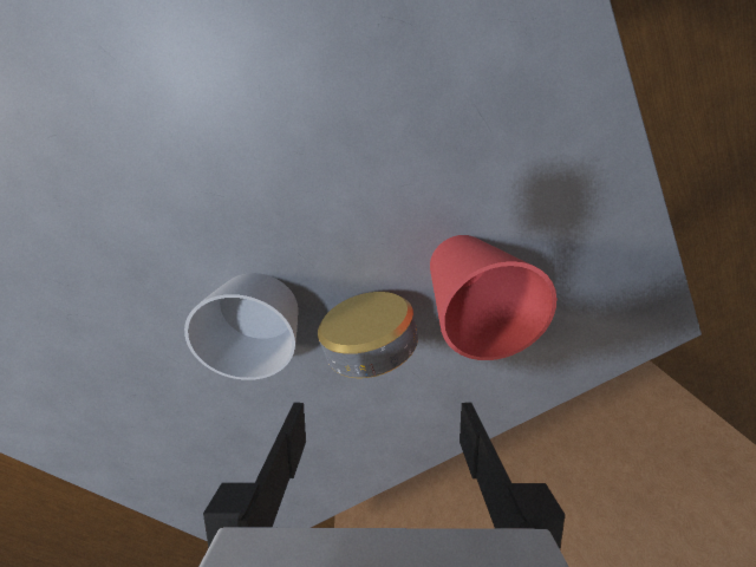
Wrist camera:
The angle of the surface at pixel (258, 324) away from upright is 90°.
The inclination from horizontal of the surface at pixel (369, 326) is 90°.
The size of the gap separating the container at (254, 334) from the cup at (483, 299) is 12 cm.
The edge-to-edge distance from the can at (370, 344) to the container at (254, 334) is 2 cm.
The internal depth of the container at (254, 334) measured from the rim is 5 cm.
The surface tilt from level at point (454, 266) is 82°.
